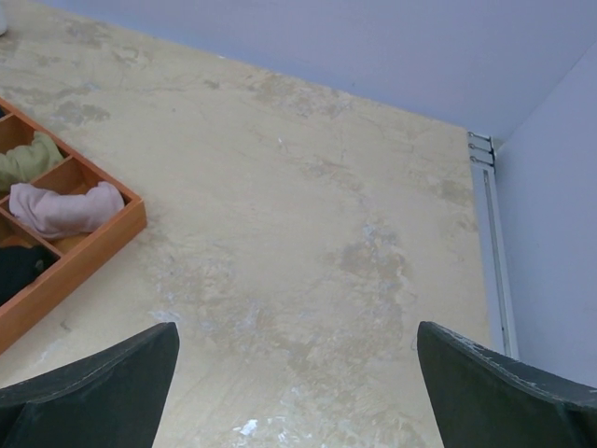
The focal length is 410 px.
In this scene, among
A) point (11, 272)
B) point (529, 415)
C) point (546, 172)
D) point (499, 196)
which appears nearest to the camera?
point (529, 415)

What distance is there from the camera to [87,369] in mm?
90

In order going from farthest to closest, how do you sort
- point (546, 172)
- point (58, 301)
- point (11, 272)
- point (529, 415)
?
1. point (546, 172)
2. point (58, 301)
3. point (11, 272)
4. point (529, 415)

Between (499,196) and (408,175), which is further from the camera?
(499,196)

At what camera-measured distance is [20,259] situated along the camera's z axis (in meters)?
0.341

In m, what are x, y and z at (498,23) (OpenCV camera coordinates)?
(0.260, -0.260, 0.522)

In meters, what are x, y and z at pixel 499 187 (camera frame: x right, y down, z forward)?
(0.326, -0.060, 0.651)

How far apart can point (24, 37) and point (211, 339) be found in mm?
498

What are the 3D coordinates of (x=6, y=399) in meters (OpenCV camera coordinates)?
(-0.050, 0.030, 0.069)

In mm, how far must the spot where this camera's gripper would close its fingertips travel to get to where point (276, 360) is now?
263

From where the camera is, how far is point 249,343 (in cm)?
39.3

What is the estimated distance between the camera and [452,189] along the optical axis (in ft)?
1.876

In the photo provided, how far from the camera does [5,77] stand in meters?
0.511

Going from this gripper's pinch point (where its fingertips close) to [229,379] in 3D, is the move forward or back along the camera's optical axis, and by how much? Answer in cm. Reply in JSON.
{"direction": "forward", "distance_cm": 22.6}

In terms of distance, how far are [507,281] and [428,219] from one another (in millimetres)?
136

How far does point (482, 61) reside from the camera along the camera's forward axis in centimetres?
56.7

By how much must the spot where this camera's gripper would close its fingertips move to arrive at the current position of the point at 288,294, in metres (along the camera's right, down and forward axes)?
(-0.010, 0.037, 0.285)

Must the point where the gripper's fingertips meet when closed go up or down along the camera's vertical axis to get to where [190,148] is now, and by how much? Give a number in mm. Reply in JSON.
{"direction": "up", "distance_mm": 132}

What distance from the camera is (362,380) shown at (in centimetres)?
39.7

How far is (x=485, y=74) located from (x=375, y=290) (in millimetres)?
368

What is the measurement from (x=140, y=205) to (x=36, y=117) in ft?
0.694

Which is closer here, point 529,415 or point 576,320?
point 529,415

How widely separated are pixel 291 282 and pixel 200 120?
256mm

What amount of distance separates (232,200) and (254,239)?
5.8 cm

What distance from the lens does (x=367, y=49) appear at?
23.00 inches

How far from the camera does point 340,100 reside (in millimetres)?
627

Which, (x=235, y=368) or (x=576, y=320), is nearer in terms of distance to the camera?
(x=235, y=368)
